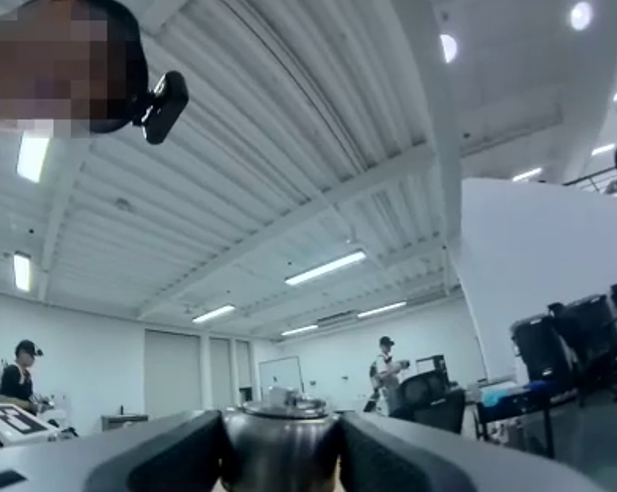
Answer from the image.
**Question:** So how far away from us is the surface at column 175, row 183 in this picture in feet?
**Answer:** approx. 6.3 feet

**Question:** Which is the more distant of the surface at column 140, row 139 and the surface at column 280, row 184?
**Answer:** the surface at column 280, row 184

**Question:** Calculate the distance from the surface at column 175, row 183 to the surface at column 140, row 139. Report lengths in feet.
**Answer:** approx. 1.6 feet

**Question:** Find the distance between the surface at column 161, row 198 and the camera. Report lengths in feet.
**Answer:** approx. 6.6 feet

